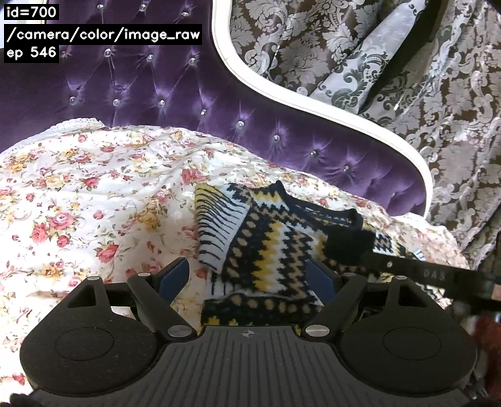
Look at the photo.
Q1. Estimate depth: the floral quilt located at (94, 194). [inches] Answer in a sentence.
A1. Along the camera's viewing axis, the floral quilt located at (94, 194) is 8.9 inches out.

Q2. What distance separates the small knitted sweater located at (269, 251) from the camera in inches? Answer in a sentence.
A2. In this image, the depth of the small knitted sweater located at (269, 251) is roughly 10.0 inches.

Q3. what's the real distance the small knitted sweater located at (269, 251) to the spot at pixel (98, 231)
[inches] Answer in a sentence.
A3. The 3D distance between the small knitted sweater located at (269, 251) and the spot at pixel (98, 231) comes to 7.2 inches.

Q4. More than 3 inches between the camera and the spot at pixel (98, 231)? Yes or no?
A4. Yes

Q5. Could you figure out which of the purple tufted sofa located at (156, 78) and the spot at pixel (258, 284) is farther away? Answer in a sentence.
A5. Between the purple tufted sofa located at (156, 78) and the spot at pixel (258, 284), the object deeper in the scene is the purple tufted sofa located at (156, 78).

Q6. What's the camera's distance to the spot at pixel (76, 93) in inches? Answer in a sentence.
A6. Looking through the camera, the spot at pixel (76, 93) is about 13.1 inches away.

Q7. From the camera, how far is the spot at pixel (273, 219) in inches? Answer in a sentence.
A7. The spot at pixel (273, 219) appears at a camera distance of 12.1 inches.

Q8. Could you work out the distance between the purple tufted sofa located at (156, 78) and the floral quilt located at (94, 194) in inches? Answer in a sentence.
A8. The distance of the purple tufted sofa located at (156, 78) from the floral quilt located at (94, 194) is about 12.3 inches.

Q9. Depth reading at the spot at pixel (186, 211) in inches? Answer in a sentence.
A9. The spot at pixel (186, 211) is at a depth of 10.7 inches.

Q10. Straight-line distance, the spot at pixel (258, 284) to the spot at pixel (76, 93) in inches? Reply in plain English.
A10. Straight-line distance, the spot at pixel (258, 284) to the spot at pixel (76, 93): 19.0 inches.

